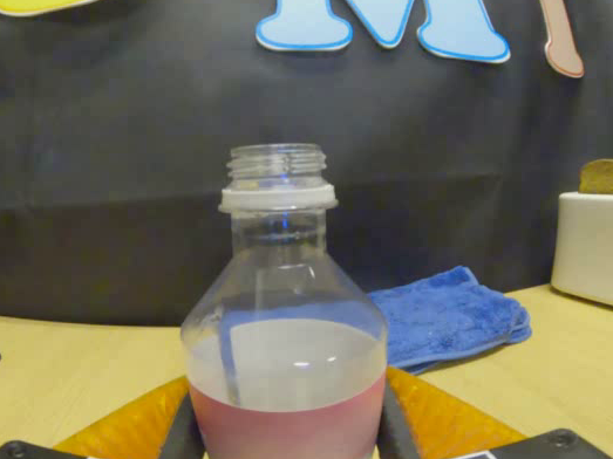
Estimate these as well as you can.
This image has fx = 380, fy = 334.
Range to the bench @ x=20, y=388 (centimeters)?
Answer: roughly 26.0 centimeters
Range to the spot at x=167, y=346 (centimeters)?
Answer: roughly 41.1 centimeters
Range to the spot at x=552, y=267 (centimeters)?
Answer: roughly 56.2 centimeters
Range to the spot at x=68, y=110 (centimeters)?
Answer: roughly 37.2 centimeters
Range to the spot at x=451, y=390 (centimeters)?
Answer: roughly 29.6 centimeters
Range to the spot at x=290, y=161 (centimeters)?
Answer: roughly 9.6 centimeters
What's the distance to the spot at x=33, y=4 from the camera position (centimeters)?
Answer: roughly 32.8 centimeters
